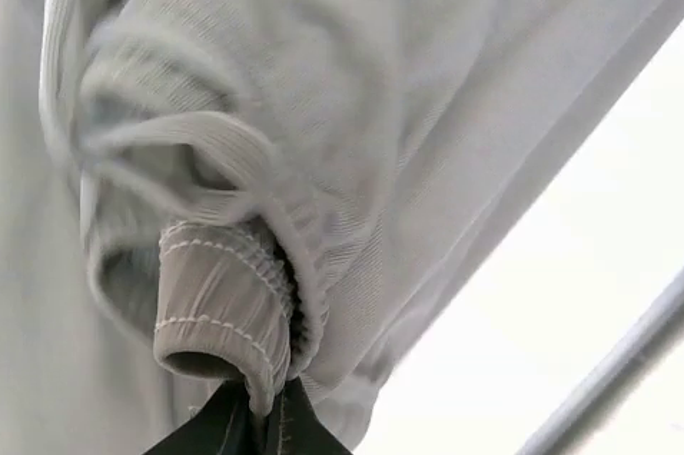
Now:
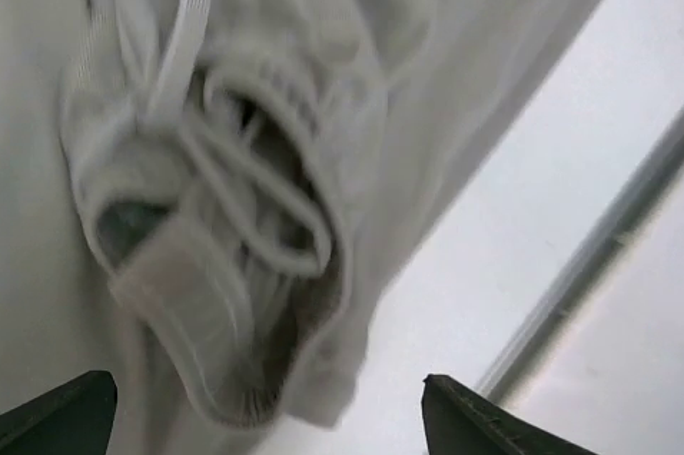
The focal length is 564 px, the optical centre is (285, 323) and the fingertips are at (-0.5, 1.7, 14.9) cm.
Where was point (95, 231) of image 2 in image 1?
[97, 284]
